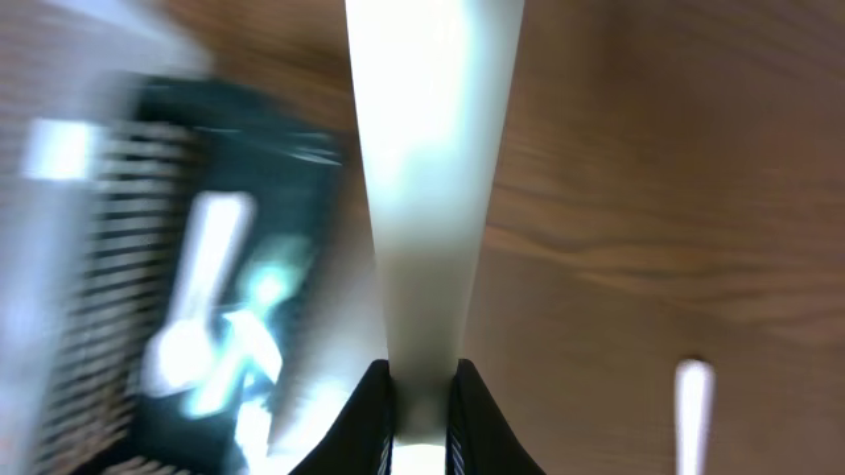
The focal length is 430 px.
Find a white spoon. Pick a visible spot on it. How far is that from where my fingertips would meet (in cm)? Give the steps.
Where the fingertips would meet: at (417, 393), depth ≈ 9.5 cm
White spoon: at (693, 375), depth ≈ 33.6 cm
Forward = object depth − fingertip depth = 33.6 − 9.5 = 24.1 cm
Right of the fingertips ≈ 21.8 cm
Down from the fingertips ≈ 7.6 cm
Total distance = √(forward² + right² + down²) = √(24.1² + 21.8² + 7.6²) = 33.4 cm
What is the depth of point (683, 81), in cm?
31.9
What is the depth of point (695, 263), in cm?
33.0
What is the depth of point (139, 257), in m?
0.329
